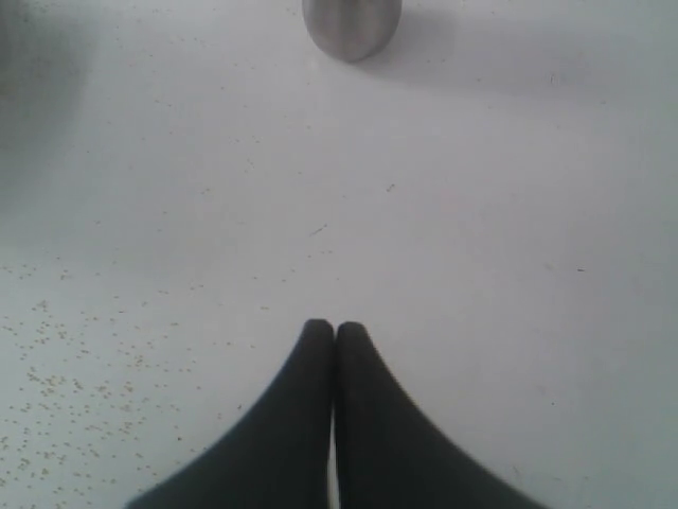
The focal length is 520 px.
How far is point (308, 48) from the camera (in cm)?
42.3
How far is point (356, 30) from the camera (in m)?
0.379
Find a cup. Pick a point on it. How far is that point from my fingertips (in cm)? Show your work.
Where the fingertips would meet: at (335, 371), depth ≈ 12.0 cm
Cup: at (352, 23), depth ≈ 37.4 cm
Forward = object depth - fingertip depth = 37.4 - 12.0 = 25.4 cm
Right of the fingertips ≈ 1.1 cm
Down from the fingertips ≈ -18.1 cm
Distance = sqrt(forward^2 + right^2 + down^2) = sqrt(25.4^2 + 1.1^2 + (-18.1)^2) = 31.2 cm
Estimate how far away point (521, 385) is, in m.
0.333
